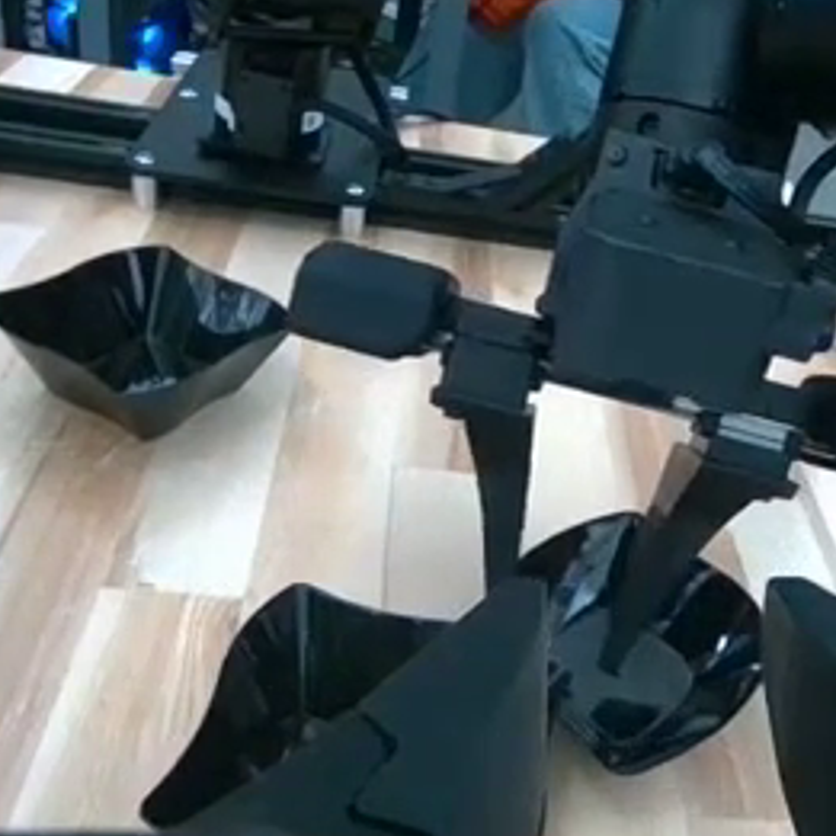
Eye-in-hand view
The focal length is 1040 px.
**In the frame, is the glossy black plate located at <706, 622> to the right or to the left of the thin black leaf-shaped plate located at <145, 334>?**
right

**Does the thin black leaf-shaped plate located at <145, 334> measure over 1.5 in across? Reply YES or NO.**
YES

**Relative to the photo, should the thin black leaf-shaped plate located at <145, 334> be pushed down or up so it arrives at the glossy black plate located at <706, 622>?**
down

